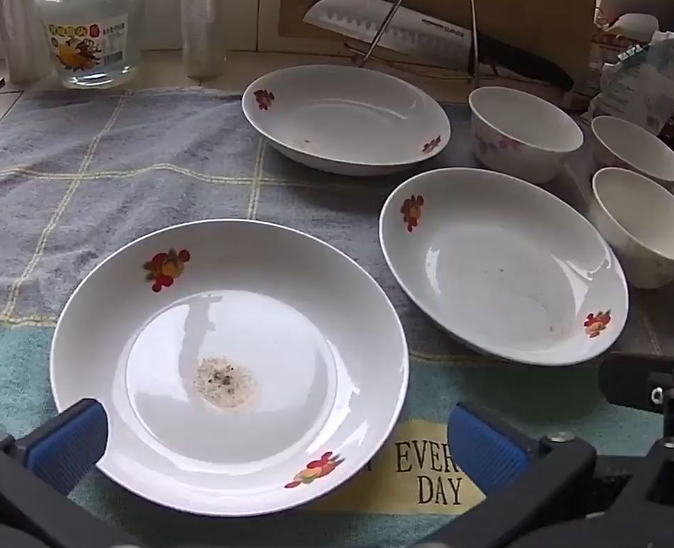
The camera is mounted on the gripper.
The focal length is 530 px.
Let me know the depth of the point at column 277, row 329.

Around 30.3 centimeters.

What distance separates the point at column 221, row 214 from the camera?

I'd say 37.6 centimeters.

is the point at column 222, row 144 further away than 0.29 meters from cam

yep

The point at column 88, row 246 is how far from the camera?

The camera is 33.3 centimeters from the point at column 88, row 246.

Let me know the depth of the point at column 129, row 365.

About 26.8 centimeters.

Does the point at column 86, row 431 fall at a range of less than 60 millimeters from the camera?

nope

